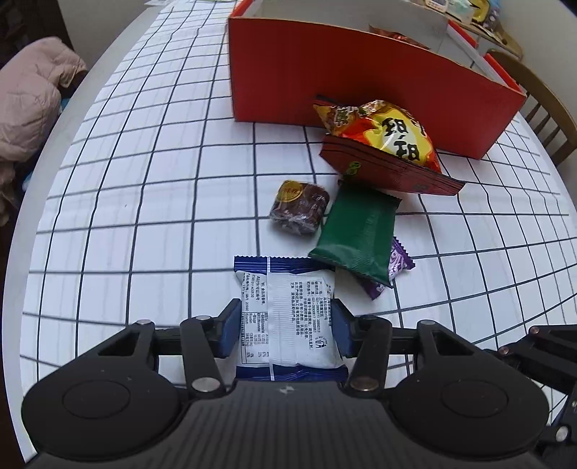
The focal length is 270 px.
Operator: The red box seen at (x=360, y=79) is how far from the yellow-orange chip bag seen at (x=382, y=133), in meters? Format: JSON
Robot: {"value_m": 0.060}
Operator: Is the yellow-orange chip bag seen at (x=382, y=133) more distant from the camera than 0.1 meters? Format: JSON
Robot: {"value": true}
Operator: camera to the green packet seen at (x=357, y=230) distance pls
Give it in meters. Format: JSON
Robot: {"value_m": 0.170}
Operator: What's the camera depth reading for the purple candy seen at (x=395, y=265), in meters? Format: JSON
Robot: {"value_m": 0.177}
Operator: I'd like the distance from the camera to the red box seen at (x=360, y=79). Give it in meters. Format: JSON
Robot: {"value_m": 0.184}
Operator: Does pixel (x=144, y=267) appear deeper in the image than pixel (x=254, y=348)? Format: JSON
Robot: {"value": true}
